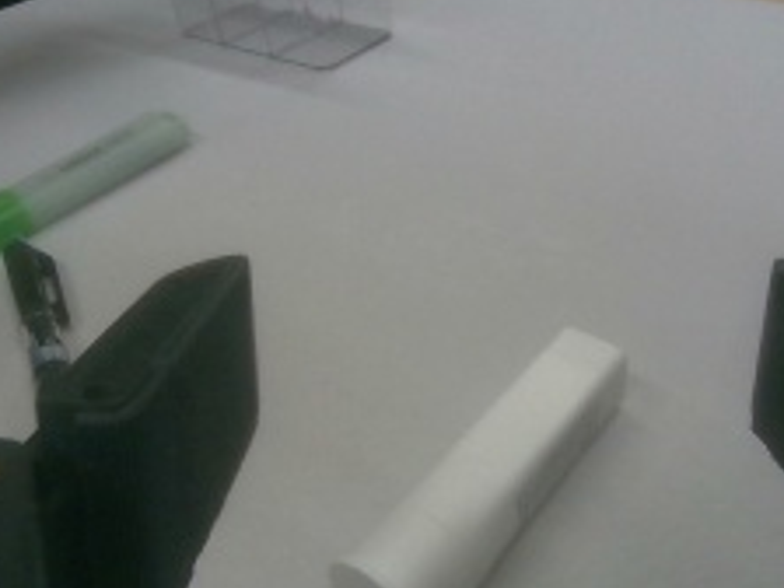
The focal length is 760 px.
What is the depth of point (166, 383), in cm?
7.1
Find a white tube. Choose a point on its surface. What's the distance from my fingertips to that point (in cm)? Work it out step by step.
Where the fingertips would meet: pixel (496, 296), depth: about 11.2 cm
White tube: pixel (484, 488), depth: about 16.5 cm
Forward = object depth - fingertip depth = 16.5 - 11.2 = 5.3 cm
Right of the fingertips: about 0.2 cm
Down from the fingertips: about 4.5 cm
Straight-line distance = sqrt(forward^2 + right^2 + down^2) = sqrt(5.3^2 + 0.2^2 + 4.5^2) = 7.0 cm
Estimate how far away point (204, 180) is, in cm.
32.5
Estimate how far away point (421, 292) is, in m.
0.26
